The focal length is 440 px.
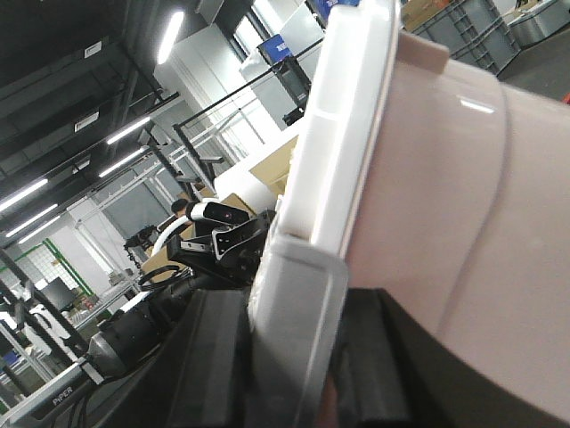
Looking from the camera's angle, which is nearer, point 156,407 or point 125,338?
point 156,407

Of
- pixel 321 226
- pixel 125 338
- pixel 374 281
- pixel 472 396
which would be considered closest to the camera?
pixel 472 396

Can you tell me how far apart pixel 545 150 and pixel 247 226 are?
1.231ft

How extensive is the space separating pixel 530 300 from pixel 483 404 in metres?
0.073

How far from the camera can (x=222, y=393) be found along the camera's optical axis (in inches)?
2.90

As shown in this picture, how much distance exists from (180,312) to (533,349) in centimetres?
42.3

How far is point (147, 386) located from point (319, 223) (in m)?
0.044

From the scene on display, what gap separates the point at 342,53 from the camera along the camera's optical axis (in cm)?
10.3

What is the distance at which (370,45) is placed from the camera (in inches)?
3.98

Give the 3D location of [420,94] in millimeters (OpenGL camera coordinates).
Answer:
(35, 27, -116)

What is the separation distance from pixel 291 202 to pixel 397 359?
3.8 centimetres

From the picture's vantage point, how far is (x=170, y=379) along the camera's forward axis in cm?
7.9

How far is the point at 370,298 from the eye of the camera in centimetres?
9.7

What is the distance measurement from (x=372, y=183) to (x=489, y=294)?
0.156 feet

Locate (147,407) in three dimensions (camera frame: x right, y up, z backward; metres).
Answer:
(-0.023, -0.034, -0.073)

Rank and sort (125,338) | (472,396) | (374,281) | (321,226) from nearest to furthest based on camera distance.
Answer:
(472,396)
(321,226)
(374,281)
(125,338)

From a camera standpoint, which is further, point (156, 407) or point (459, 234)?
point (459, 234)

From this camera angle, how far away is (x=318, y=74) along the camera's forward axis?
10.6 cm

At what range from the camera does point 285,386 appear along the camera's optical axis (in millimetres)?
93

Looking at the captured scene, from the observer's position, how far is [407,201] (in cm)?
11.6

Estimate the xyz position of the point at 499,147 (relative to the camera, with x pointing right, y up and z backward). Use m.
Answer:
(0.057, 0.014, -0.120)

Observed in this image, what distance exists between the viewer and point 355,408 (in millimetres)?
72

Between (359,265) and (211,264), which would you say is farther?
(211,264)
